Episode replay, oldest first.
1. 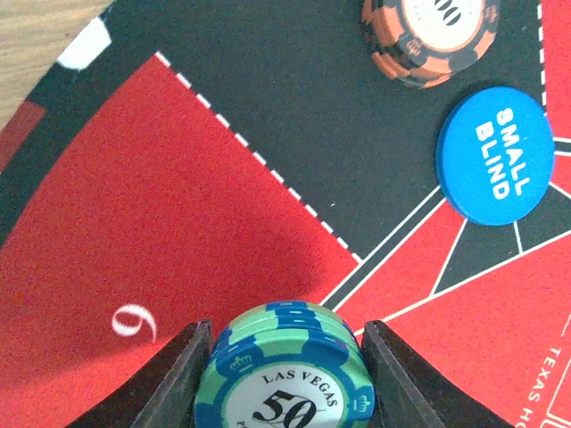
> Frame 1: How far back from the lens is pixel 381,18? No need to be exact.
10 centimeters
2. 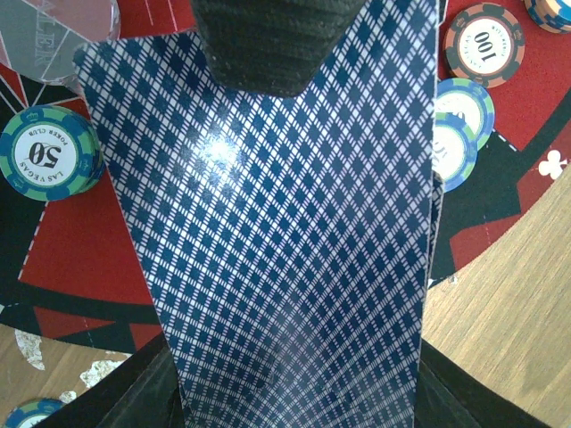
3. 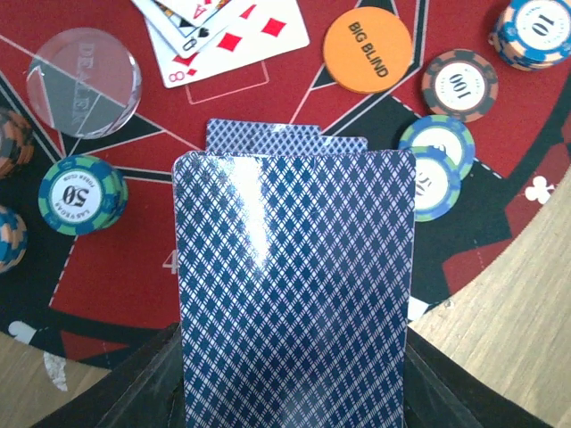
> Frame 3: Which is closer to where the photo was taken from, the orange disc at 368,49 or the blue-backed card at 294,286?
The blue-backed card
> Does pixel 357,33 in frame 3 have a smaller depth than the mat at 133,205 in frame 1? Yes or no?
No
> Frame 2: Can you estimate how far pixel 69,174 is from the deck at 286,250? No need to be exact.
12 centimeters
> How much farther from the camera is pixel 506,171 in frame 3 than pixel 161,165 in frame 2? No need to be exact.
13 centimeters
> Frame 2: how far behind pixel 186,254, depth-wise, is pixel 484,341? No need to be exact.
12 centimeters
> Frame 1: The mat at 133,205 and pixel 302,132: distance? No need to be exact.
5 centimeters
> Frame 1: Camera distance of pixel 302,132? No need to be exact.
11 centimeters
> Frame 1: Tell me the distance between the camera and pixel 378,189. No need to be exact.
12 centimeters
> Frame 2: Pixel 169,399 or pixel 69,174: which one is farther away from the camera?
Pixel 69,174
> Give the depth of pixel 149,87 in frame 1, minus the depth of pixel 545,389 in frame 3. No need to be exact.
-9 centimeters
